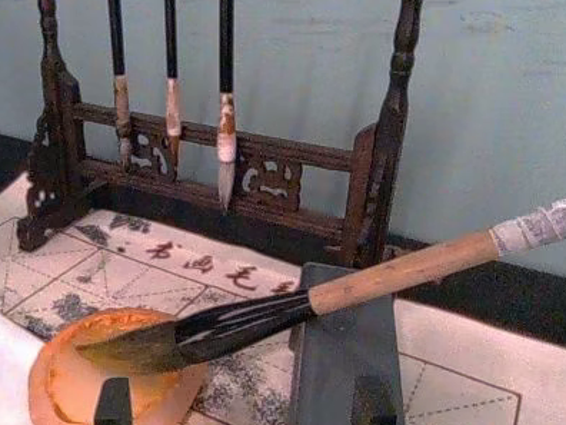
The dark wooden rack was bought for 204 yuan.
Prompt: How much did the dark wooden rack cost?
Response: 204 yuan

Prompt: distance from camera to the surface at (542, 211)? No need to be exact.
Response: About 9 inches

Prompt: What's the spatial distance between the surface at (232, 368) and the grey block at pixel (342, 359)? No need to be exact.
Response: About 4 inches

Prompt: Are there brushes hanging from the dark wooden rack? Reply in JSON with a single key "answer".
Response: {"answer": "yes"}

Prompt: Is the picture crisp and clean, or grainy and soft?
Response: Grainy and soft.

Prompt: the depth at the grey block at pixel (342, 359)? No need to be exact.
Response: About 10 inches

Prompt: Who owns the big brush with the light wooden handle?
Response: Can't tell from the photo.

